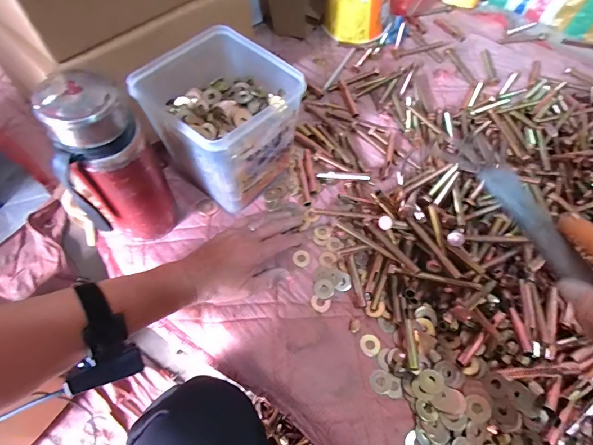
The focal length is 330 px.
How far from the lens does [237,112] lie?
405 mm

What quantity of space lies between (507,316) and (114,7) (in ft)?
2.114

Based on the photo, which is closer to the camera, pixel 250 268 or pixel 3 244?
pixel 250 268

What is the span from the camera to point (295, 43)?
651 mm

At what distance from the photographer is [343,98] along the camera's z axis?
23.05 inches

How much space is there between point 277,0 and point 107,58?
0.375 metres

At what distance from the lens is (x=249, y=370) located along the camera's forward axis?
1.327ft

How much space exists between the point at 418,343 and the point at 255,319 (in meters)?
0.195

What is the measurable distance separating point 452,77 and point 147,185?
57.2 centimetres

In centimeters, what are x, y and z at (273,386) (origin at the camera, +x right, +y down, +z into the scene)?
(-2.7, 18.8, 37.4)

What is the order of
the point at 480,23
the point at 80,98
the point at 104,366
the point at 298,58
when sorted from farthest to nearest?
the point at 480,23 → the point at 298,58 → the point at 104,366 → the point at 80,98

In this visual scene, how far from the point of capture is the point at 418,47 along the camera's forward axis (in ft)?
2.155

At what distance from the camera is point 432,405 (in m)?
0.348

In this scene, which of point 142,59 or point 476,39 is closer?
point 142,59

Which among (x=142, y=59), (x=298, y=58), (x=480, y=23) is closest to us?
(x=142, y=59)

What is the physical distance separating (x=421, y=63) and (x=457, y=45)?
10.1cm

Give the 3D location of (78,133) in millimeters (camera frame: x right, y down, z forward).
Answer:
(-186, -76, 279)

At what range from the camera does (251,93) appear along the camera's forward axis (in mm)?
410

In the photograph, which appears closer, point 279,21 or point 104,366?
point 104,366

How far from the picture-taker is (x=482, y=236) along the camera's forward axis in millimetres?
428

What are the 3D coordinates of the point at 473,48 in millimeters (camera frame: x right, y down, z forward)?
(356, -350, 659)

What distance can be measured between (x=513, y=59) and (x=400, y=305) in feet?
1.861

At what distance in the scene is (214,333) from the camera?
16.01 inches
